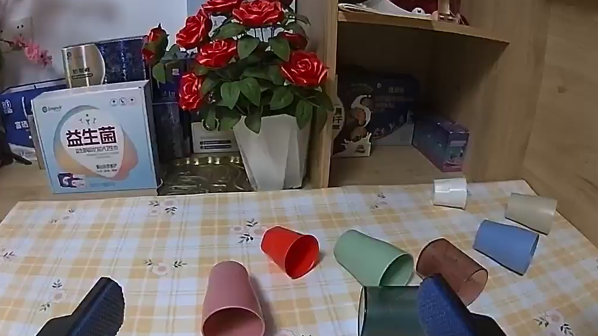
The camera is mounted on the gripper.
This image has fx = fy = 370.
To set a cup down as far from the blue cup at [506, 243] as possible, which side of the image should it go on, left or right?
left
Were the wrist camera rolled upside down about its lens axis, would the green cup at [377, 265] show up to the left or right of the blue cup at [506, 243]?
right
